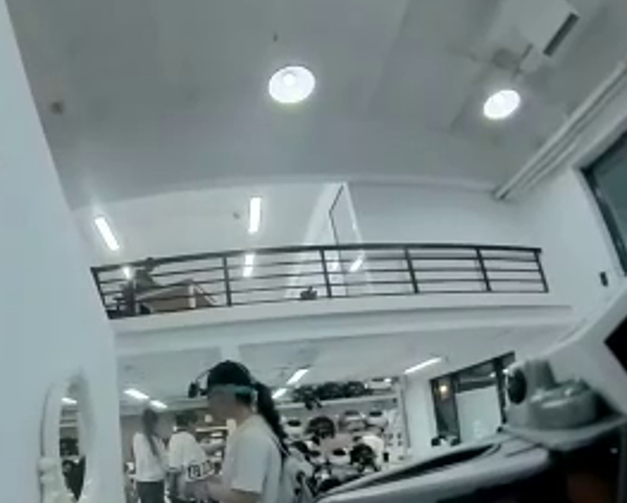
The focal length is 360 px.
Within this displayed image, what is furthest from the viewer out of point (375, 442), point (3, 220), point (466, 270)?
point (466, 270)

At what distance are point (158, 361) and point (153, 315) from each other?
591mm

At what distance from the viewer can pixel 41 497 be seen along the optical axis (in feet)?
2.71

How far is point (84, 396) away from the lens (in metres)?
1.43

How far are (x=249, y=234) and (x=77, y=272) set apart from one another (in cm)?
406.1

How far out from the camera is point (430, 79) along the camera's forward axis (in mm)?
5541

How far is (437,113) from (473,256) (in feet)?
7.39

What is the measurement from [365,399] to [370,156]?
365.1 cm

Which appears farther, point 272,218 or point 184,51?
point 272,218

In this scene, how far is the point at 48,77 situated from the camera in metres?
3.89

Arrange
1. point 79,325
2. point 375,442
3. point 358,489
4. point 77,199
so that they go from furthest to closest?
point 77,199
point 375,442
point 79,325
point 358,489

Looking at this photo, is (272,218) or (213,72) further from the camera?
(272,218)

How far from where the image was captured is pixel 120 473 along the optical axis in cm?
174.9

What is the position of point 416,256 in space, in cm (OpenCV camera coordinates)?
(149.6, 3.5, 558.6)

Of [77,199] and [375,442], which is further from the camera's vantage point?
[77,199]

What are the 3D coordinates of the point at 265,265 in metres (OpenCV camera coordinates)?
(-0.640, 0.182, 5.033)

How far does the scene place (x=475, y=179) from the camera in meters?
6.48

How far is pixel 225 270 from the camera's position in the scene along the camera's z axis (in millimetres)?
4840

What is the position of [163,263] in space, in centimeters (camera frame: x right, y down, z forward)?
(-201.5, 8.3, 471.6)

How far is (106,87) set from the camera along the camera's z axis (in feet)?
14.25

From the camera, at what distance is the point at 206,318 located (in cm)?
420.2

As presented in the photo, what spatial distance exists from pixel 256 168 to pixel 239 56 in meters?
1.52

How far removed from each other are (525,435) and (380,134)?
630.6cm
